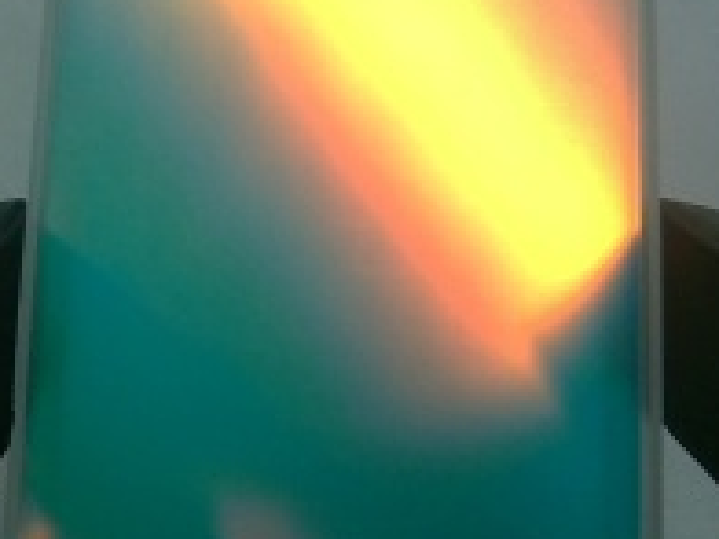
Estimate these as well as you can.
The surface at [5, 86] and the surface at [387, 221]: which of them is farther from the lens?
surface at [5, 86]

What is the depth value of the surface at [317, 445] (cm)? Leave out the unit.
8.3

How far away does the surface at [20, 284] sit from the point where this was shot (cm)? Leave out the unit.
8.0

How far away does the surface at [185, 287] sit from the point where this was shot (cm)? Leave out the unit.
8.2

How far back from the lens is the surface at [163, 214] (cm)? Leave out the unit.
8.2

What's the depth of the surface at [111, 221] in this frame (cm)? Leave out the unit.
8.1

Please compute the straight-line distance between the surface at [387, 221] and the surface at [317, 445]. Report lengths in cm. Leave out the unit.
2.4

